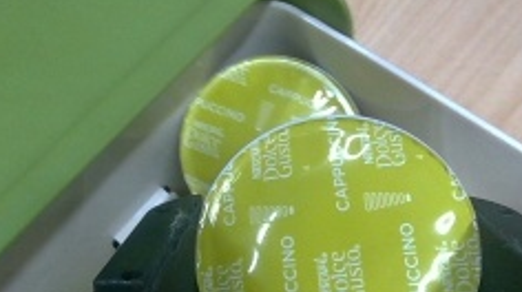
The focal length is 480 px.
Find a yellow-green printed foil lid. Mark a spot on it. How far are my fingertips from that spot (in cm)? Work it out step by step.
Where the fingertips would meet: pixel (324, 249), depth ~ 11.4 cm
Yellow-green printed foil lid: pixel (339, 262), depth ~ 7.6 cm
Ahead = object depth - fingertip depth = 7.6 - 11.4 = -3.8 cm
Right of the fingertips ~ -0.1 cm
Down from the fingertips ~ 0.0 cm
Distance = sqrt(ahead**2 + right**2 + down**2) = sqrt((-3.8)**2 + (-0.1)**2 + 0.0**2) = 3.8 cm
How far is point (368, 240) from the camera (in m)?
0.08
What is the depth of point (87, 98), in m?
0.11
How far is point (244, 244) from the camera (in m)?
0.08
